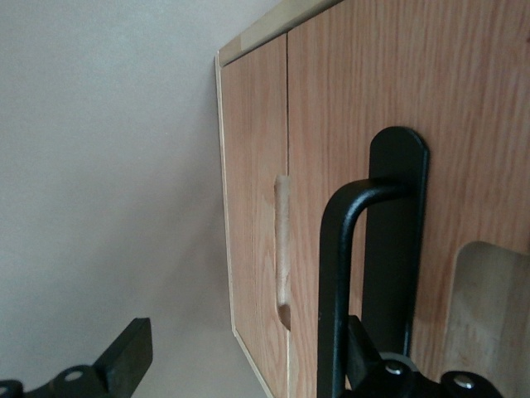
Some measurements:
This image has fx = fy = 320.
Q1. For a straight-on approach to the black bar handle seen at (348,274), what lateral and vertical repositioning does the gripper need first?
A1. 44 millimetres to the right, 31 millimetres up

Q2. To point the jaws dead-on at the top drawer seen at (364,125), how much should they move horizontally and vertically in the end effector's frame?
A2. 58 millimetres to the right, 90 millimetres up

